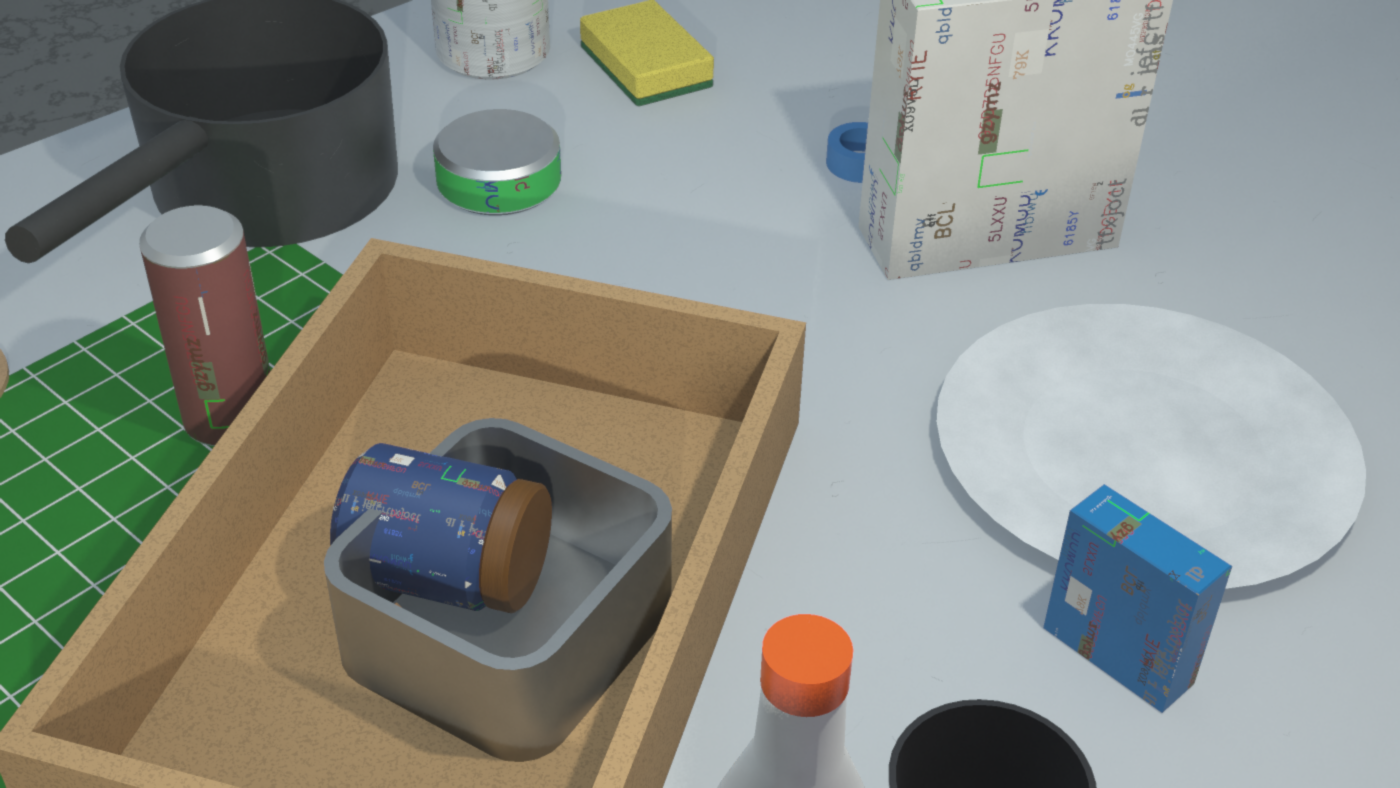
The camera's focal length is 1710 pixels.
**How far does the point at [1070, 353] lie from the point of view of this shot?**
1.028 m

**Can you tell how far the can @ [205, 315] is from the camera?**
0.899 m

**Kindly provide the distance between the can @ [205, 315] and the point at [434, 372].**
0.156 m

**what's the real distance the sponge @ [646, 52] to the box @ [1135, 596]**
0.614 m

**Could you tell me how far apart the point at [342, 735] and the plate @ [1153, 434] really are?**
0.483 m

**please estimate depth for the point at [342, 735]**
0.812 m

